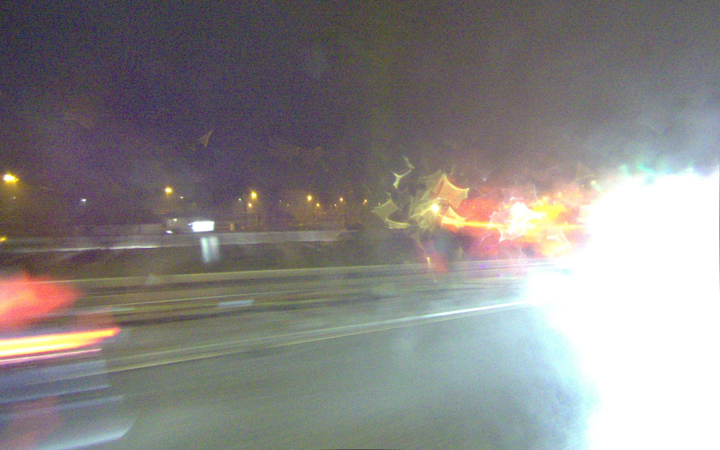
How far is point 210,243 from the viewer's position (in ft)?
31.5

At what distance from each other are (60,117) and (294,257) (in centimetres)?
707

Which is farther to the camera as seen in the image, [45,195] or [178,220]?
[45,195]

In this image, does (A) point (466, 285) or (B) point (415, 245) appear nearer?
(A) point (466, 285)

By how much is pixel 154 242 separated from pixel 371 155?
6567 millimetres

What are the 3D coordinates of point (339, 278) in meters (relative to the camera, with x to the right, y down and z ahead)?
(-0.38, 0.78, 5.92)

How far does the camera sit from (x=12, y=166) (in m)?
10.2

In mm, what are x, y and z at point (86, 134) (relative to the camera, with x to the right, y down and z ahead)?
(-7481, -2411, 9990)

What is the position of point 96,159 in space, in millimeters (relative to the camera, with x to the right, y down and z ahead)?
(-7491, -1834, 10407)

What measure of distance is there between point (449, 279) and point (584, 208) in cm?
2021

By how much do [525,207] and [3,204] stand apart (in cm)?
2290

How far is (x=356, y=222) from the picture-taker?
58.7ft

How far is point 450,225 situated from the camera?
13752mm

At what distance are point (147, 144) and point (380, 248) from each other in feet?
27.2

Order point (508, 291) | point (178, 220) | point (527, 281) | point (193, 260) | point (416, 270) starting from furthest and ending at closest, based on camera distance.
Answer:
point (178, 220), point (527, 281), point (193, 260), point (508, 291), point (416, 270)

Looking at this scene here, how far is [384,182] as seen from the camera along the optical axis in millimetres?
7259

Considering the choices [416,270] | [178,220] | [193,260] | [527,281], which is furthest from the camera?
[178,220]

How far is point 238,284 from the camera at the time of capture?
5.11 m

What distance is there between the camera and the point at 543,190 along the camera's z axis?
73.4 ft

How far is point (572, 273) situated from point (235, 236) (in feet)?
32.8

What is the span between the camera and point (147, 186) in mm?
10035

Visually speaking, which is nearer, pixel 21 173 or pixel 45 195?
pixel 21 173

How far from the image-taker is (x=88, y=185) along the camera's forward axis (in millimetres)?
11388
